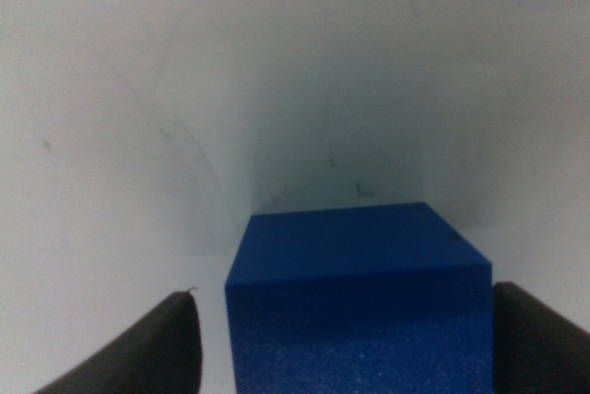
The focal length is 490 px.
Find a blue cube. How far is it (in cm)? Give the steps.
Pixel: (361, 293)
Edge pixels: (226, 298), (491, 298)
Apparent span = 491 - 226 = 265 px
Physical span ~ 5.1 cm
Distance from the camera = focal length * physical span / apparent span = 490 * 5.1 / 265 = 9.4 cm
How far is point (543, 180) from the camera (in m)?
0.139
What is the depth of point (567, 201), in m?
0.141
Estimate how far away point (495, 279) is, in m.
0.145
